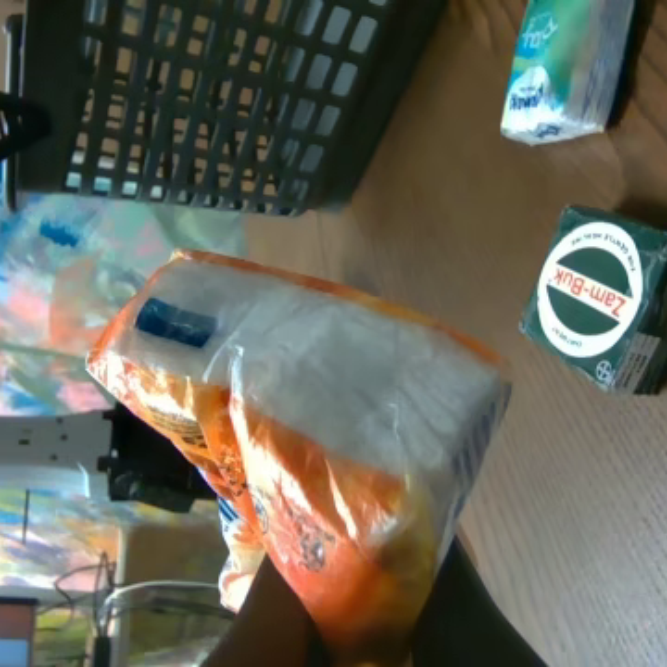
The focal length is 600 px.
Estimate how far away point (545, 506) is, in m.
0.285
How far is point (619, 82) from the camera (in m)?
0.281
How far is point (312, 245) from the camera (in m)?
0.639
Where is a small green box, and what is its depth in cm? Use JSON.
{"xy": [625, 271], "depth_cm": 23.1}
